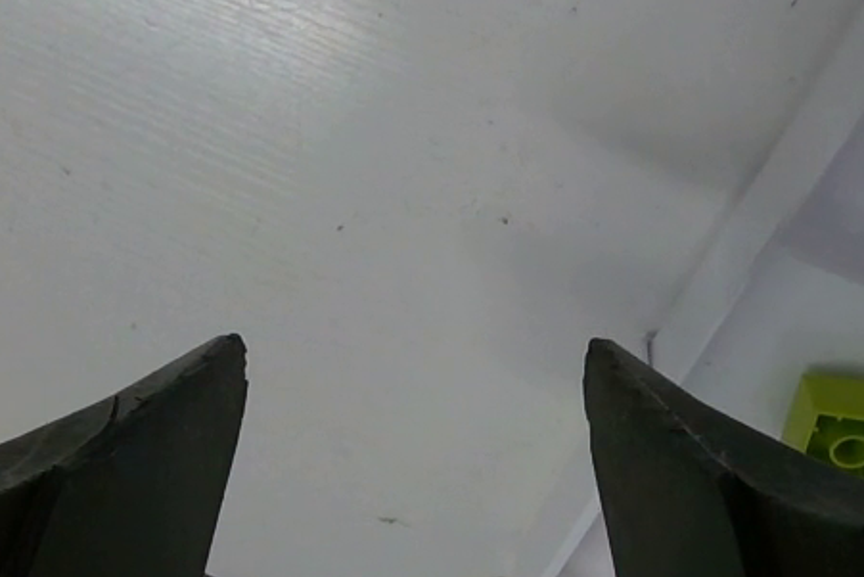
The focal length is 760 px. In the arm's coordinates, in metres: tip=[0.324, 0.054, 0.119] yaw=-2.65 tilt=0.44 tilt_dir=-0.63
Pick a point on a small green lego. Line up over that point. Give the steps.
Small green lego: at (859, 426)
Where the gripper would land: (492, 166)
Error right in the picture: about 0.121 m
Error up in the picture: about -0.069 m
Picture right, in the arm's axes = (cos(yaw), sin(yaw)) = (cos(-2.65), sin(-2.65)) = (-0.882, -0.472)
Picture up, in the arm's axes = (-sin(yaw), cos(yaw)) = (0.472, -0.882)
Move = error right * picture right + error up * picture up = 0.121 * (-0.882, -0.472) + (-0.069) * (0.472, -0.882) = (-0.139, 0.004) m
New position = tip + move = (0.324, 0.054) + (-0.139, 0.004) = (0.185, 0.058) m
Distance to move = sqrt((-0.139)^2 + 0.004^2) = 0.139 m
Lined up before the move (within 0.02 m)? 0.139 >= 0.02, so no
